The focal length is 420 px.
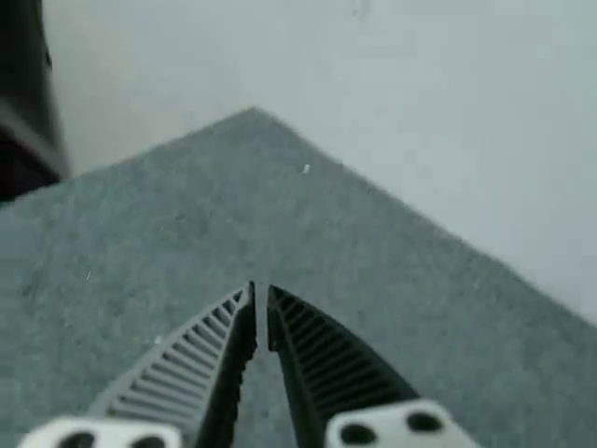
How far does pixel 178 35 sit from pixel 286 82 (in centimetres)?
17.6

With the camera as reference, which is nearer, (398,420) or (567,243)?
(398,420)

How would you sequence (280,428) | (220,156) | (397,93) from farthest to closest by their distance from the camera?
1. (220,156)
2. (397,93)
3. (280,428)

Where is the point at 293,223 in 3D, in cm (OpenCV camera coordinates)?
(-0.4, -0.2, 43.5)

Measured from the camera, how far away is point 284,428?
0.984 feet

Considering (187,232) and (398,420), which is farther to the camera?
(187,232)

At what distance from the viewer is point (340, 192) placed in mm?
482

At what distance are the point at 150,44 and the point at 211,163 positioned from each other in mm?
250

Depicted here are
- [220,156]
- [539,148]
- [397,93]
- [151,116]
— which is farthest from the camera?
[151,116]

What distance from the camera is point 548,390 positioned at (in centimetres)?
36.4

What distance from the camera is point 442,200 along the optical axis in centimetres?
46.1

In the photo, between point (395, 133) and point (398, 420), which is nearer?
point (398, 420)

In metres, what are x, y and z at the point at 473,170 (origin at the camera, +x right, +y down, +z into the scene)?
(0.176, -0.055, 0.422)

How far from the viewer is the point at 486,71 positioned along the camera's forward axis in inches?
14.49

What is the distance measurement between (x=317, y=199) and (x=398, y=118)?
12.0cm

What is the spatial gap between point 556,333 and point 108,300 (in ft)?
1.34

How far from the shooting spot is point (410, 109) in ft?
1.40

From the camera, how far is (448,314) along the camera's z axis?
1.304 ft

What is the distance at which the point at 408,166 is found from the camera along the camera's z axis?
1.518 feet

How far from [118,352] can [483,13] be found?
0.39m

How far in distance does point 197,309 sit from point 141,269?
6.3cm

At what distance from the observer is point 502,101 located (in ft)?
1.22

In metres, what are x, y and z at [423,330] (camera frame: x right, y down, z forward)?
(0.114, 0.095, 0.379)
